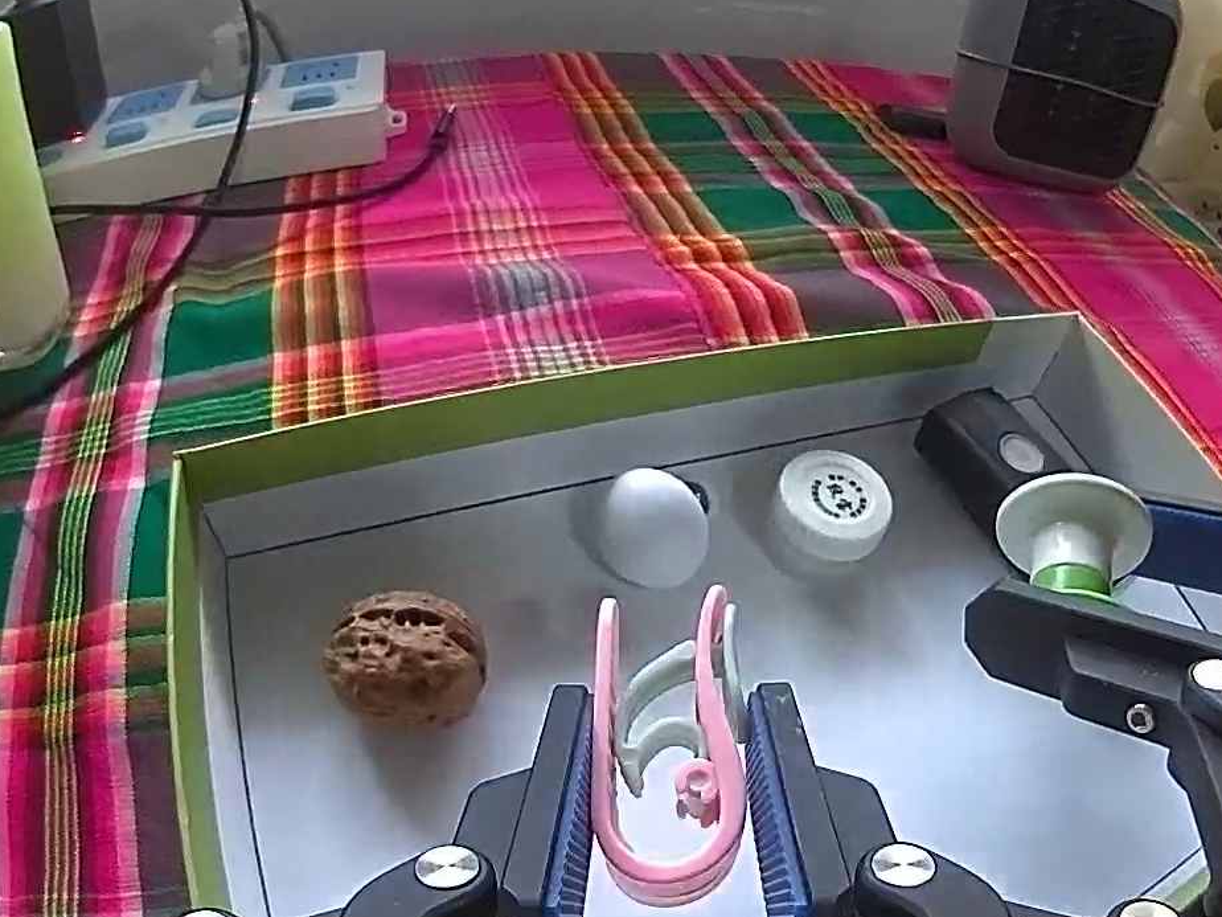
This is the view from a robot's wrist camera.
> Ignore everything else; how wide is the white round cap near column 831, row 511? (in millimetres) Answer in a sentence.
The true width of the white round cap near column 831, row 511 is 27 mm.
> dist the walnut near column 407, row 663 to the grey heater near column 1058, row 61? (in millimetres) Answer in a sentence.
The distance separating the walnut near column 407, row 663 and the grey heater near column 1058, row 61 is roughly 372 mm.
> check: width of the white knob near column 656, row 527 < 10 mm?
no
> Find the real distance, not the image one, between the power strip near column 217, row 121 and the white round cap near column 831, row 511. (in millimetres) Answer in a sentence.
As the crow flies, the power strip near column 217, row 121 to the white round cap near column 831, row 511 is 276 mm.
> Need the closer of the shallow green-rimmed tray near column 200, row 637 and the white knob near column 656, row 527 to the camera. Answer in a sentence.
Looking at the shallow green-rimmed tray near column 200, row 637 and the white knob near column 656, row 527, the camera sits closer to the shallow green-rimmed tray.
